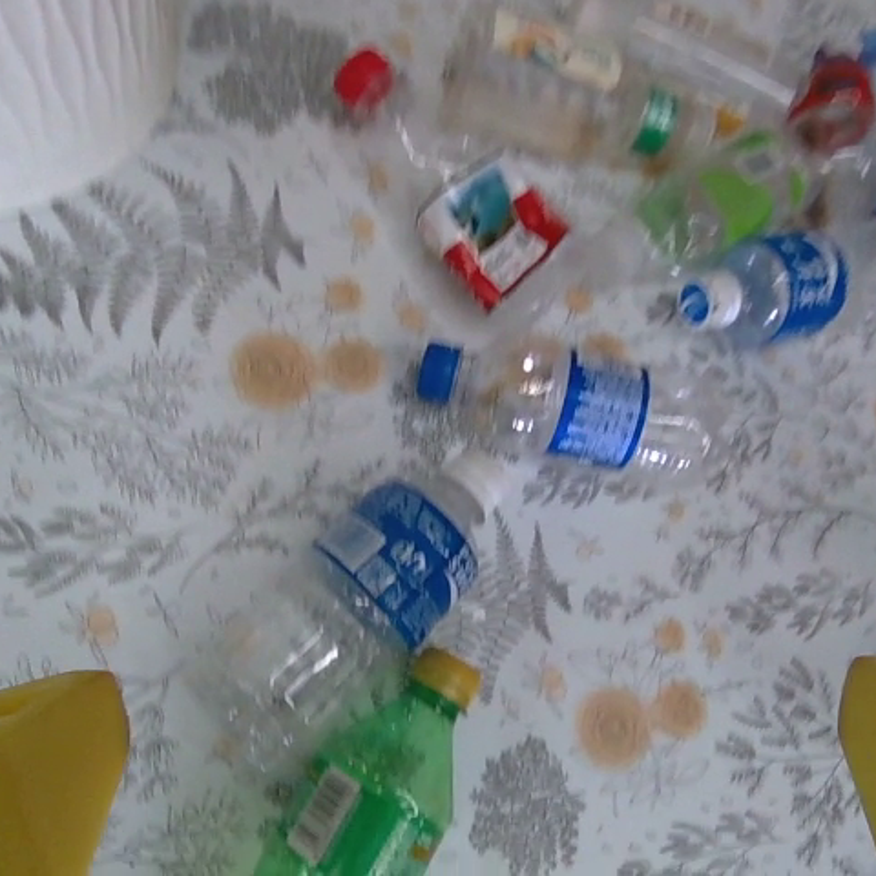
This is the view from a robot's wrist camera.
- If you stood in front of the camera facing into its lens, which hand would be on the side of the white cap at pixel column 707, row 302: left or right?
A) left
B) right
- A
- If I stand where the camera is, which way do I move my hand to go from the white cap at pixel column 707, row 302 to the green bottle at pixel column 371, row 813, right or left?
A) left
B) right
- A
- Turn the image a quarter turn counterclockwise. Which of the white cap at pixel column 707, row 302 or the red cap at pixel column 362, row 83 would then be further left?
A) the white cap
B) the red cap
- B
